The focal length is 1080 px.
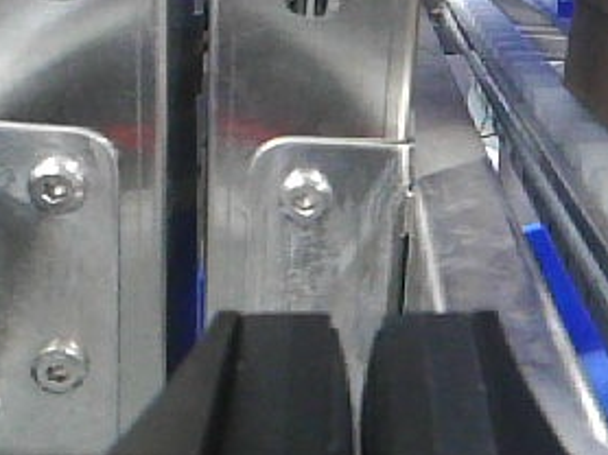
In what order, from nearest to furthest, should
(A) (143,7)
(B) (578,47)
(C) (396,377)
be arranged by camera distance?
1. (C) (396,377)
2. (A) (143,7)
3. (B) (578,47)

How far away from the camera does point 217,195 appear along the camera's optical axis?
0.850 ft

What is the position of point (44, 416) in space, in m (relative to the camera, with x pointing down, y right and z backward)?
(0.046, -0.065, -0.283)

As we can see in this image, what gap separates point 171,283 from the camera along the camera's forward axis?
0.272 meters

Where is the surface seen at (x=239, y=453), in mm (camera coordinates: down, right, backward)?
(18, -5, -91)

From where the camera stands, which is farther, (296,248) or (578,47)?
(578,47)

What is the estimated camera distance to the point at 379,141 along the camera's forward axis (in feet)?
0.841

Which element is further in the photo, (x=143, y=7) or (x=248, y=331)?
(x=143, y=7)

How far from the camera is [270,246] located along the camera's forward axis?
0.267 meters

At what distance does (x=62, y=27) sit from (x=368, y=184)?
0.265ft

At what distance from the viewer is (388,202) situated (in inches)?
10.35

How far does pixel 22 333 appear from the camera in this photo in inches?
10.80

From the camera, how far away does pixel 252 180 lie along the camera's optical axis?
0.852 feet

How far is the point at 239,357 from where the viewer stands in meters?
0.104

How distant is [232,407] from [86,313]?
0.595 ft

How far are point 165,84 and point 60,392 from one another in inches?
3.51

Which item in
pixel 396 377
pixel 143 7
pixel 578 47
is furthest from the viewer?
pixel 578 47

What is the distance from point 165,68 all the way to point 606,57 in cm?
26.7

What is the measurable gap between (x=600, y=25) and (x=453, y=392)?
0.404 metres

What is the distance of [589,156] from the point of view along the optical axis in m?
0.417

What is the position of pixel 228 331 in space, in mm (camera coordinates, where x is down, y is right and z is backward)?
(10, -7, -108)
